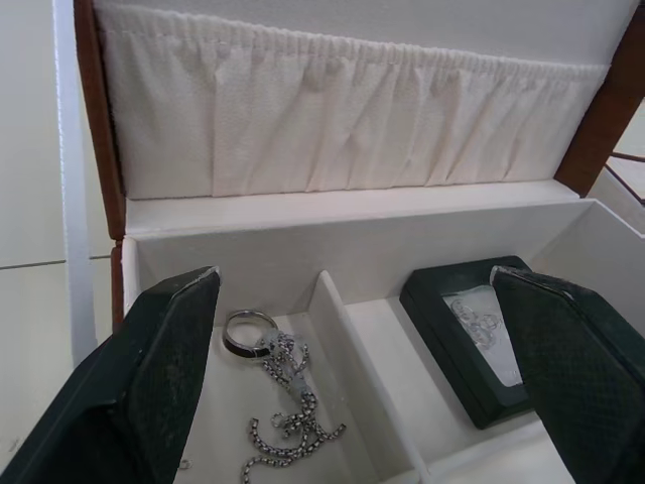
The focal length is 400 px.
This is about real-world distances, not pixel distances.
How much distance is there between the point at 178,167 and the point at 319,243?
0.058 m

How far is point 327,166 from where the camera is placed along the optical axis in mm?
163

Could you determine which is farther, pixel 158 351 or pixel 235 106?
pixel 235 106

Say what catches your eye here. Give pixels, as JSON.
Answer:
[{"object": "chain", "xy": [305, 405]}]

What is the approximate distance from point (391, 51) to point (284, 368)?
0.417 feet

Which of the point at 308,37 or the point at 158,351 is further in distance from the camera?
the point at 308,37

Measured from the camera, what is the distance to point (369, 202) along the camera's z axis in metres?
0.172

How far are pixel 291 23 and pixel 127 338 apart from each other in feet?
0.360

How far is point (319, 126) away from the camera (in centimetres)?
15.1

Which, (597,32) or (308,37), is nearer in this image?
(308,37)

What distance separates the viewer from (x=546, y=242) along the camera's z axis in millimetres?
215

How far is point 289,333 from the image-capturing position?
16.7 cm

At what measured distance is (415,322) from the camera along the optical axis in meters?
0.187

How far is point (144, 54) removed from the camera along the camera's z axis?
11.6cm

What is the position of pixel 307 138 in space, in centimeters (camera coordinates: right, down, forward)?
(-0.5, -3.9, 15.2)

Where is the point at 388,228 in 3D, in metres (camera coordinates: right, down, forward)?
(0.027, -0.005, 0.164)

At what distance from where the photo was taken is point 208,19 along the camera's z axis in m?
0.117

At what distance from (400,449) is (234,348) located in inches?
2.76
